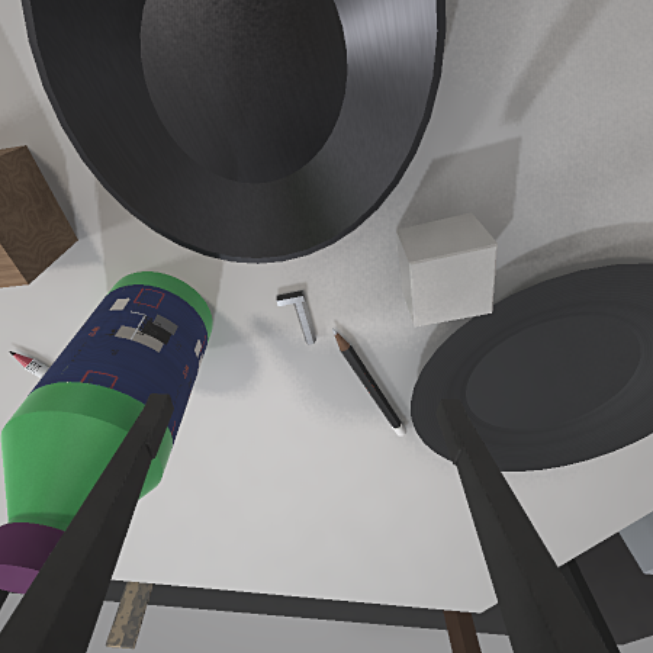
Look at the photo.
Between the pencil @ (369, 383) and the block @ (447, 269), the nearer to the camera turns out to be the block.
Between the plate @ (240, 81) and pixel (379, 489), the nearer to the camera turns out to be the plate @ (240, 81).
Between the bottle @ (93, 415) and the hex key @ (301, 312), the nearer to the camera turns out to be the bottle.
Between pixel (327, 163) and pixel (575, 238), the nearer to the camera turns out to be pixel (327, 163).
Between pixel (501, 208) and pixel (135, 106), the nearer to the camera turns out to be pixel (135, 106).
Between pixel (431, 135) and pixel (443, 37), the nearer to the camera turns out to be pixel (443, 37).
